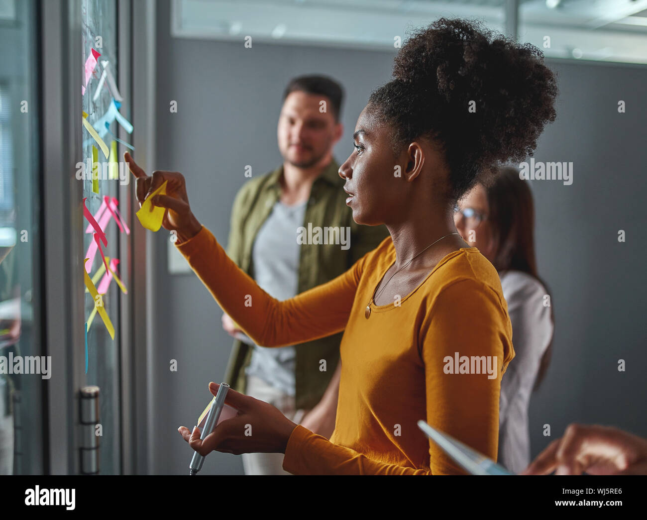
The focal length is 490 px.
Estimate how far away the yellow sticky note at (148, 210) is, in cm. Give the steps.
Edge pixels: (166, 181), (140, 222)
Actual size ~ 6.6 cm
Size in the image = sqrt((166 - 140)**2 + (222 - 181)**2) = 49 px
Depth = focal length * actual size / size in the image = 490 * 6.6 / 49 = 66.0 cm
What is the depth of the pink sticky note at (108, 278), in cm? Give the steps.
Edge pixels: (116, 258), (99, 294)
Actual size ~ 6.6 cm
Size in the image = sqrt((116 - 99)**2 + (294 - 258)**2) = 40 px
Depth = focal length * actual size / size in the image = 490 * 6.6 / 40 = 80.8 cm
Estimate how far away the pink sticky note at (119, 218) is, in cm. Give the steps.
Edge pixels: (111, 197), (127, 235)
Actual size ~ 7.4 cm
Size in the image = sqrt((127 - 111)**2 + (235 - 197)**2) = 41 px
Depth = focal length * actual size / size in the image = 490 * 7.4 / 41 = 88.4 cm
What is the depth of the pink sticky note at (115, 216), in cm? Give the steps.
Edge pixels: (106, 195), (123, 231)
Actual size ~ 6.8 cm
Size in the image = sqrt((123 - 106)**2 + (231 - 195)**2) = 40 px
Depth = focal length * actual size / size in the image = 490 * 6.8 / 40 = 83.3 cm
